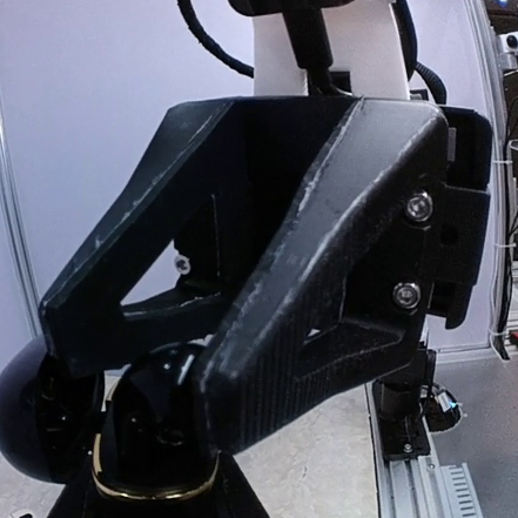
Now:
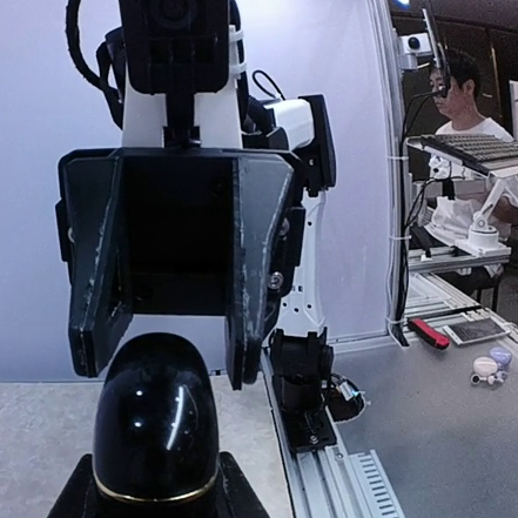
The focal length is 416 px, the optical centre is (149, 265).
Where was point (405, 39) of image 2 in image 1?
[504, 37]
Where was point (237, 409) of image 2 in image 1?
[336, 414]
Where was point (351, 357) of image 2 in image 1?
[452, 368]
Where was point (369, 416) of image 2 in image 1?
[464, 428]
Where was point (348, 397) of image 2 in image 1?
[445, 408]
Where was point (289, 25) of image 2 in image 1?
hidden
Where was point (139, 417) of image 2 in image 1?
on the gripper
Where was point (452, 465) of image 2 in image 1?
out of view
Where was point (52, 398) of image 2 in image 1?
hidden
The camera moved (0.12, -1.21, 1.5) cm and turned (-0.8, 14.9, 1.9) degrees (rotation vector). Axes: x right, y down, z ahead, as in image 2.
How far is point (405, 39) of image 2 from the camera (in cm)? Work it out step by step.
In image 1: (504, 37)
Lens distortion: too large to triangulate
Depth by eye ~ 58.0 cm
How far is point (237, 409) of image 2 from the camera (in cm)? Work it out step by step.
In image 1: (336, 414)
Lens distortion: too large to triangulate
Depth by eye ~ 63.3 cm
